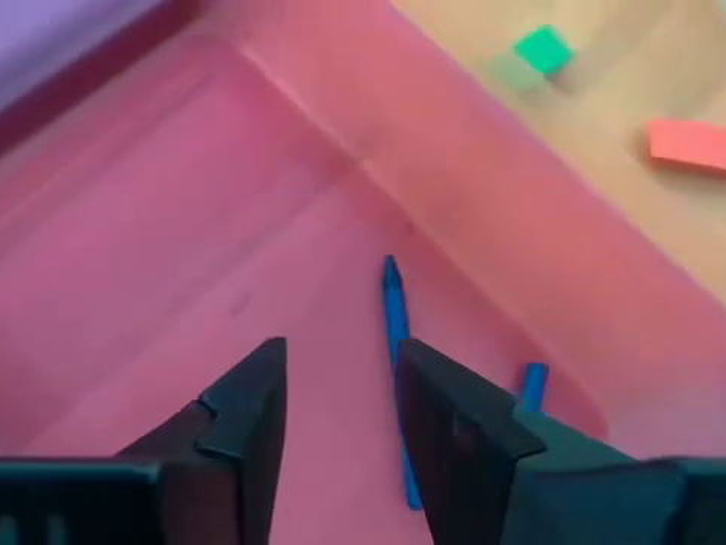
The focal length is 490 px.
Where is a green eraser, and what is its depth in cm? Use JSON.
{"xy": [540, 47], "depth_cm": 21.0}
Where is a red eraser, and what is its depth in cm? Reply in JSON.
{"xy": [691, 144], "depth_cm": 20.5}
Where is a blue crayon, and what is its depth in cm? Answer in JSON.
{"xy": [394, 292], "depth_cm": 18.3}
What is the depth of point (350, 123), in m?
0.192
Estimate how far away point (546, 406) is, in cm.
18.0
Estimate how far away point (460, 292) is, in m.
0.189
